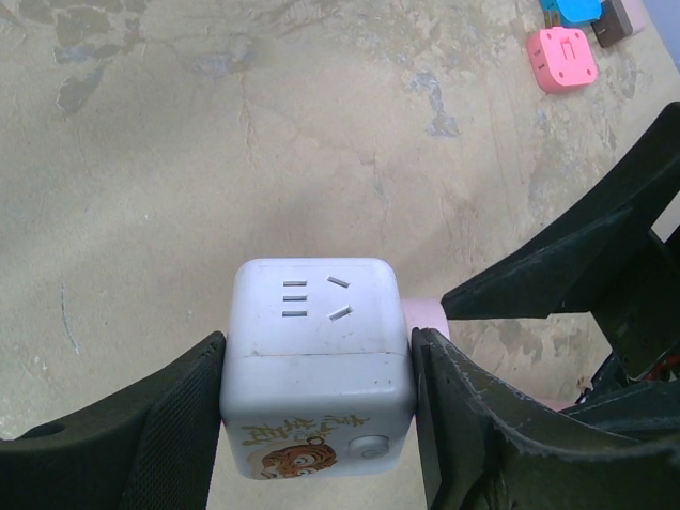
> A caption banner slides in from one edge of the photo. From which edge, top or bottom, must it come to cover the pale pink block at x=558, y=50 before the white cube socket?
top
> A tight bounding box around the white cube socket must grow to also include the pale pink block at x=558, y=50. Which side edge has to be pushed outward, the left or right one?
right
> If you push the pale pink block at x=558, y=50 toward the centre of the photo, on which side of it are you, left or right?
right
> In a NumPy image array indexed as img[row, col] with row 0 at the top, is the row index of the pale pink block at x=558, y=50 larger than that of the white cube socket?
no
> Rebuilding this photo as paper cutout layers, should the white cube socket be placed in front of the pale pink block at x=558, y=50?
yes
> With only the camera's flash as light, would the pale pink block at x=558, y=50 receive less flash light than the white cube socket?
yes
